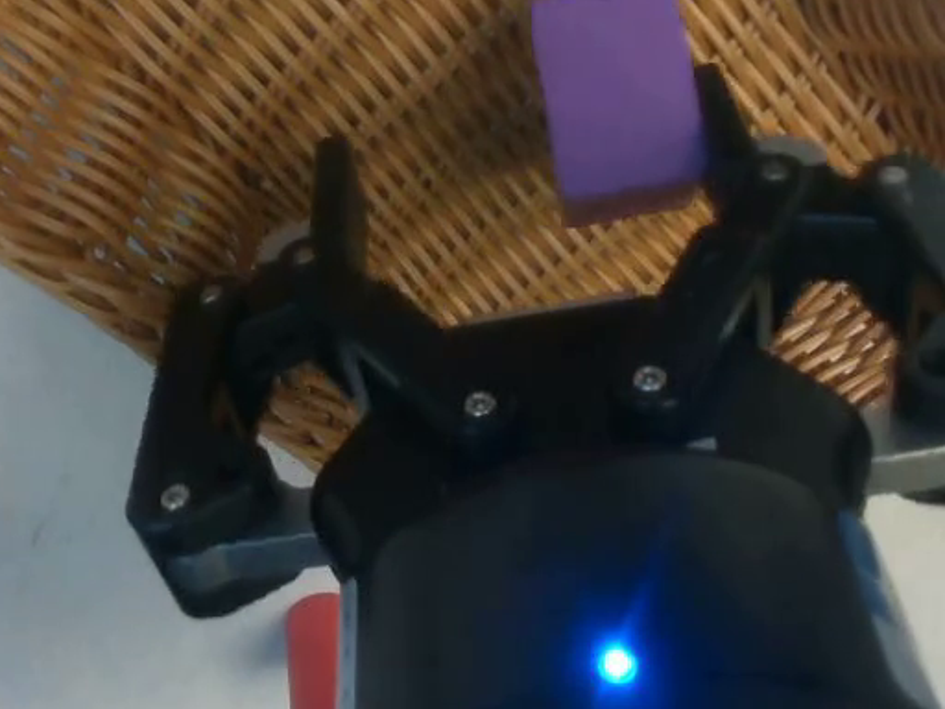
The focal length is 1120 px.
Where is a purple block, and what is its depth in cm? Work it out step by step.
Pixel: (610, 43)
Edges: (546, 110), (695, 84)
Apparent size = sqrt((695 - 546)^2 + (110 - 84)^2) = 151 px
Actual size ≈ 2.5 cm
Distance from the camera = focal length * actual size / apparent size = 1120 * 2.5 / 151 = 18.5 cm
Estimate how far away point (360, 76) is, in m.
0.269
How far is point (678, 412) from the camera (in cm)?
12.8
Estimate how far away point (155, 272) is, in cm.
25.1
